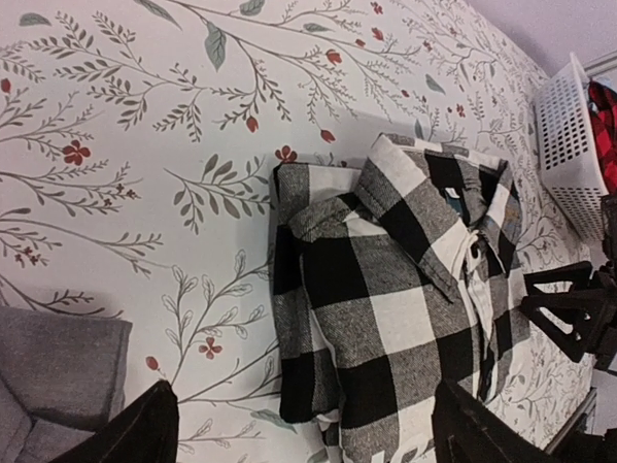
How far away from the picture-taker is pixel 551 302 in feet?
0.820

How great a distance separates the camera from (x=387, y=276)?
19.9cm

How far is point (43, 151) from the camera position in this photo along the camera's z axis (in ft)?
0.473

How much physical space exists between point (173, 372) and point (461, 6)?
57.0cm

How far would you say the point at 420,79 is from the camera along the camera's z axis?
0.315 metres

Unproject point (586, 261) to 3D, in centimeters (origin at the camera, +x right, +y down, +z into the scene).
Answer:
(28.0, 3.2, 27.7)

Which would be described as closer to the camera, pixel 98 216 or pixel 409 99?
pixel 98 216

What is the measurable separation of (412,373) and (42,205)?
0.727ft

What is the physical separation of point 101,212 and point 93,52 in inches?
3.87

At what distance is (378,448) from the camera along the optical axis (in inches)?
6.72

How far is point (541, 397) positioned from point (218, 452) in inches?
17.77

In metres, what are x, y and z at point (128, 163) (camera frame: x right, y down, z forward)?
(-0.097, -0.036, 0.169)

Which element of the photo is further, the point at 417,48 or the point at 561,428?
the point at 561,428

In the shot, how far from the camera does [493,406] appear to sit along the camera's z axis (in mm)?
315

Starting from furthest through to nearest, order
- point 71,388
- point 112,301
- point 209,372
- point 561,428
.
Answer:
point 561,428 > point 209,372 > point 112,301 > point 71,388

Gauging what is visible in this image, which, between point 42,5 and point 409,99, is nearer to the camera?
point 42,5

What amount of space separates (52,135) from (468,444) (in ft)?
0.714

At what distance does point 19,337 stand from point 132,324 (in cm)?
5.5

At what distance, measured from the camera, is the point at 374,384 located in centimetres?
17.4

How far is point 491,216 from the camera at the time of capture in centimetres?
24.8

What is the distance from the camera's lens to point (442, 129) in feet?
1.047

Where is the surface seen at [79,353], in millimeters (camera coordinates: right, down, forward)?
(-101, 55, 127)

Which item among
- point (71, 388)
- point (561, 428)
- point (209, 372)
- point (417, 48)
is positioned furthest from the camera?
point (561, 428)
